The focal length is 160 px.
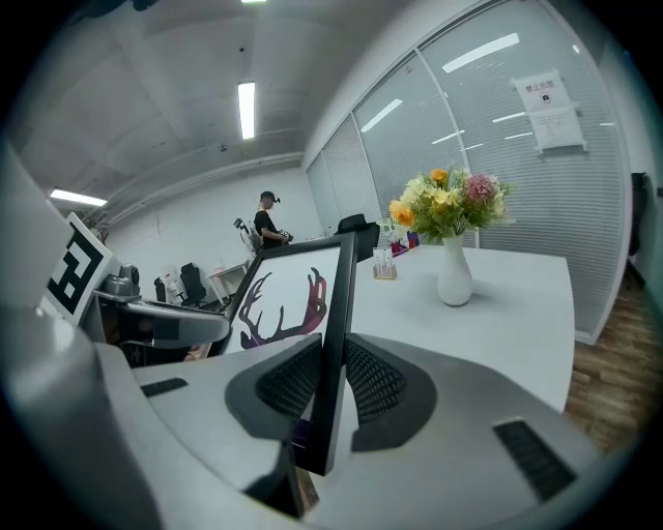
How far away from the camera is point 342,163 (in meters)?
2.250

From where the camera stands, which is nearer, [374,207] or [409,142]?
[409,142]

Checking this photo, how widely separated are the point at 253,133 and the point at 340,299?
3.259m

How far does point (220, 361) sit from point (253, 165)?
4117 millimetres

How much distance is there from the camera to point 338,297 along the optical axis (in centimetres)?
12.7

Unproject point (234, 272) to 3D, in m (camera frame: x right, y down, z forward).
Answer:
(-2.339, 0.292, 3.288)

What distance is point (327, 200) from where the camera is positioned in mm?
3167

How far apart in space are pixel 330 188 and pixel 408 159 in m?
1.832

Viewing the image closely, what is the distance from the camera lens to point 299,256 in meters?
0.172

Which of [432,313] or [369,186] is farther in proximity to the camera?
[369,186]

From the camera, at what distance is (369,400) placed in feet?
0.242

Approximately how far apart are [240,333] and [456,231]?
1.507 feet

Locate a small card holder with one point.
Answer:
[385, 268]

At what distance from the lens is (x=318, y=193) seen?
3.471m

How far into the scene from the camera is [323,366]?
10.2 cm

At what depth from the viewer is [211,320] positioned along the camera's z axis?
0.385 ft

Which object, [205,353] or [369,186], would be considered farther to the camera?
[369,186]

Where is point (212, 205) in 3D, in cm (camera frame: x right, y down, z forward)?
(-285.8, -129.0, 301.7)
